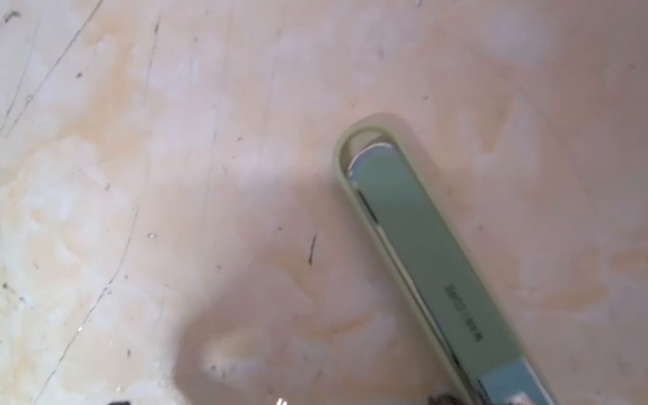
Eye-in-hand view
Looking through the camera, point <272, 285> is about 105mm away.
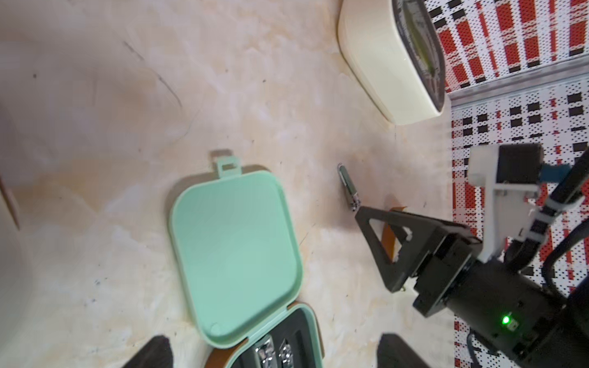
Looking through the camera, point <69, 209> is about 131mm away.
